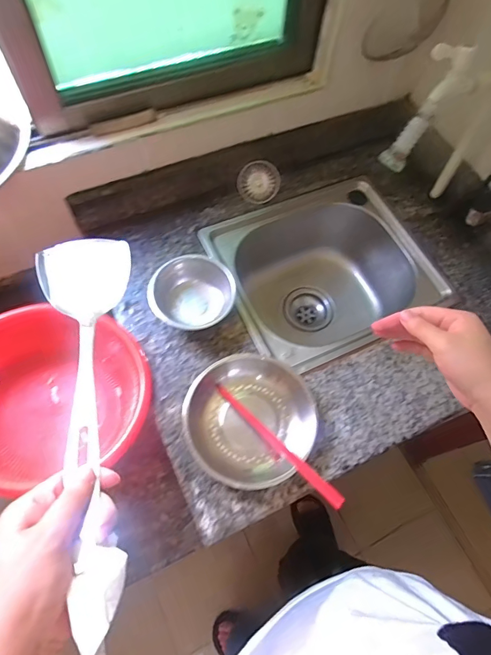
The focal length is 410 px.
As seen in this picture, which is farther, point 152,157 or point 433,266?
point 433,266

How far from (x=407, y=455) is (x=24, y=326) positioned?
4.093 feet

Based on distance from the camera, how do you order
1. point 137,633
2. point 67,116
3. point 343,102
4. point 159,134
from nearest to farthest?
point 67,116 → point 159,134 → point 343,102 → point 137,633

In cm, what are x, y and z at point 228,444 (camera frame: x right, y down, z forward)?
(-2.6, 17.3, 60.6)

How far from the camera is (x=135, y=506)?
69.3 cm

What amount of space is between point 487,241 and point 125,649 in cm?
131.0

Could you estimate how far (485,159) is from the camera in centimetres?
75.5

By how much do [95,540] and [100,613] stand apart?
4.2 centimetres

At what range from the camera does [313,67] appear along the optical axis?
28.60 inches

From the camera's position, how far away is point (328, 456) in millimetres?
604

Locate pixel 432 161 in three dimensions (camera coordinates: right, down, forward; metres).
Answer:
(0.377, -0.334, 0.824)

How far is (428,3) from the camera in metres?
0.613

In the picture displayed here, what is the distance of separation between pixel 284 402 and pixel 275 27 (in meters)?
0.623

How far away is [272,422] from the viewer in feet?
2.038

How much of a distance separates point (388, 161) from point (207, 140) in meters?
0.316

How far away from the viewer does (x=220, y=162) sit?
30.20 inches

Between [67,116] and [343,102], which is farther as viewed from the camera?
[343,102]

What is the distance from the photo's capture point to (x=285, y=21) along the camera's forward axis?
2.242 feet

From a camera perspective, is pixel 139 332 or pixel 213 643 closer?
pixel 139 332

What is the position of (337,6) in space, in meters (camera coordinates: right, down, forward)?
(0.144, -0.499, 0.636)

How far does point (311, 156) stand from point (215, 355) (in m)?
0.463

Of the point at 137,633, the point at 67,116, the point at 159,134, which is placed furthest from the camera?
the point at 137,633

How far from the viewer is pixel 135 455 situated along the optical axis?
2.373 ft
